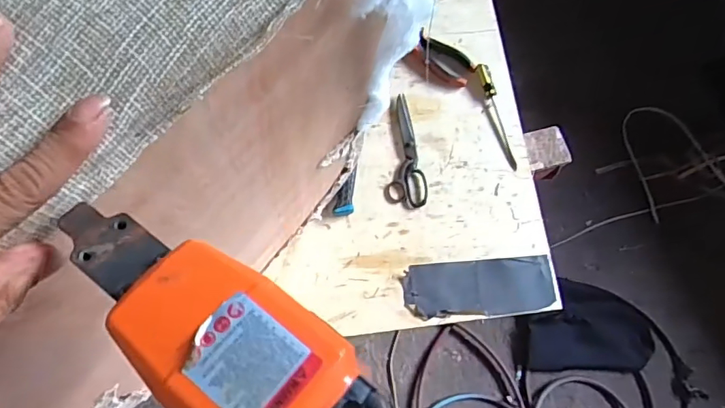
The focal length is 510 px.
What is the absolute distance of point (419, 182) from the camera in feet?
2.63

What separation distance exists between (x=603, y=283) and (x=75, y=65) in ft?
4.08

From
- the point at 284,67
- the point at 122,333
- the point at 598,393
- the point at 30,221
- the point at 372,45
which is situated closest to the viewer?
the point at 122,333

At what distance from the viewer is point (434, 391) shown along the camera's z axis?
1.17m

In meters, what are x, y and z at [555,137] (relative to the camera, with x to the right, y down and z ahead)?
(0.327, -0.112, 0.858)

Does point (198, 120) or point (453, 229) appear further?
point (453, 229)

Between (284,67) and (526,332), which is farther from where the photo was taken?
(526,332)

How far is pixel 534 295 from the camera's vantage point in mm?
756

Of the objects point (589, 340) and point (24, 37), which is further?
point (589, 340)

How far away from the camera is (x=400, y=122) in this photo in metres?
0.83

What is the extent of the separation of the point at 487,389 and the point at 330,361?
108.0cm

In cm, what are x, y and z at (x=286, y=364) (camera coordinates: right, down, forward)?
(-2.8, 6.0, 19.0)

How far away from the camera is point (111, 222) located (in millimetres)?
241

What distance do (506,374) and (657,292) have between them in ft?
1.34

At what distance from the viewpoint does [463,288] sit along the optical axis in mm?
757

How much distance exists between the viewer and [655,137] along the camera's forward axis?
1.38 meters

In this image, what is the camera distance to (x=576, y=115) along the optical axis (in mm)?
1502

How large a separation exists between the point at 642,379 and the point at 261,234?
1.01 m

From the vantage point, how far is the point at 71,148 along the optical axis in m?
0.23

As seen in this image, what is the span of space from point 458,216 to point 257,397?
0.64 metres

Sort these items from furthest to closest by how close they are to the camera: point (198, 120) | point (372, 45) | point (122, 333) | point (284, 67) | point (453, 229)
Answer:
point (453, 229), point (372, 45), point (284, 67), point (198, 120), point (122, 333)

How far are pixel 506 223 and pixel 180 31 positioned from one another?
25.15 inches

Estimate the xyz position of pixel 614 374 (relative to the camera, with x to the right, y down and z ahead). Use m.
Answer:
(0.578, 0.392, 1.163)
